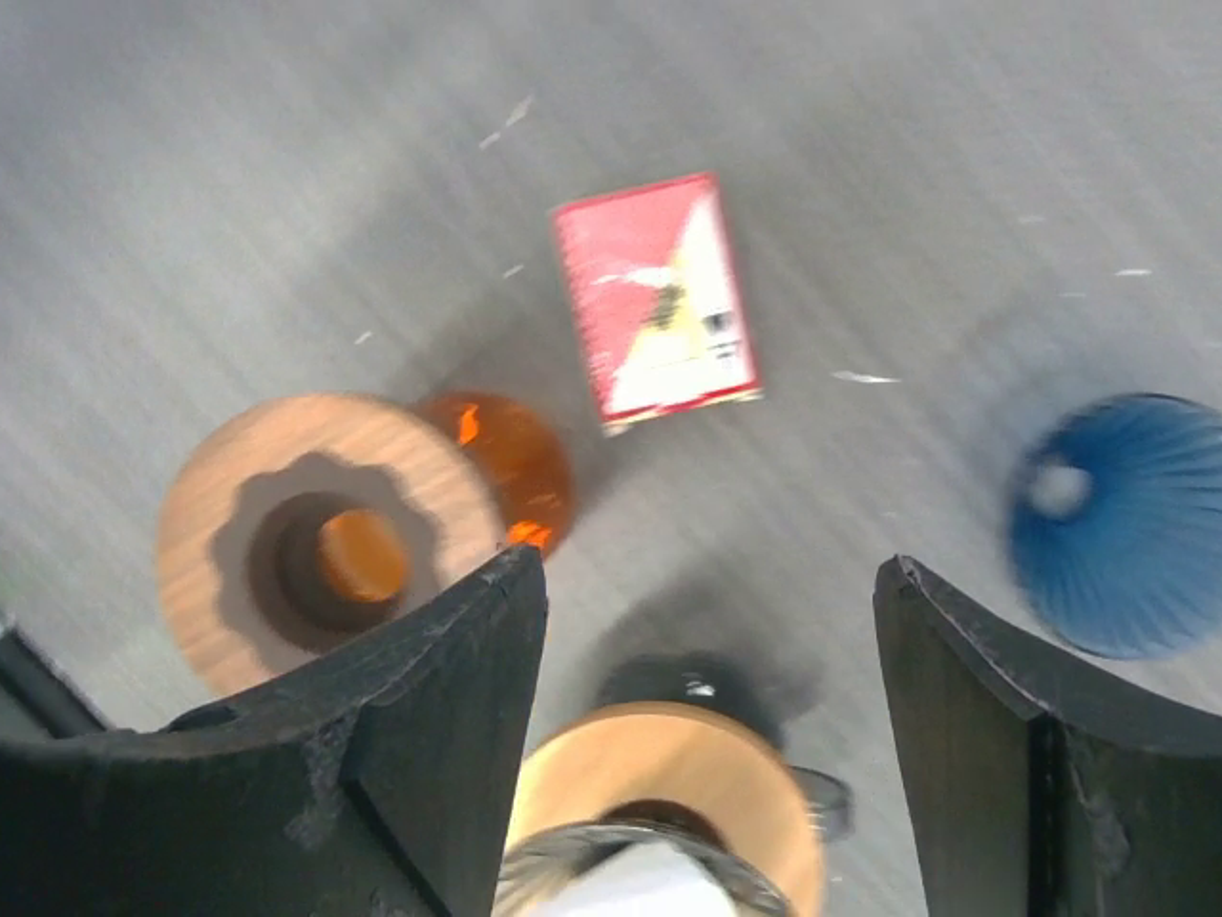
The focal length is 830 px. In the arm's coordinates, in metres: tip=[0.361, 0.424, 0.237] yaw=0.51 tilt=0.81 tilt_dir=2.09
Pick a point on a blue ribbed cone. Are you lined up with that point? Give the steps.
Blue ribbed cone: at (1142, 495)
Spot straight below the gripper: (718, 478)
Error right in the image ≈ 0.170 m
Error up in the image ≈ -0.003 m
Image right, in the arm's axes = (cos(yaw), sin(yaw)) = (cos(0.51), sin(0.51)) = (0.873, 0.488)
Image up, in the arm's axes = (-sin(yaw), cos(yaw)) = (-0.488, 0.873)
Move = error right · image right + error up · image up = 0.170 · (0.873, 0.488) + (-0.003) · (-0.488, 0.873) = (0.150, 0.080) m
Goal = tip + move = (0.361, 0.424) + (0.150, 0.080) = (0.511, 0.504) m
Distance to move = √(0.150² + 0.080²) = 0.170 m
Lined up (within 0.02 m)? 0.170 ≥ 0.02, so no
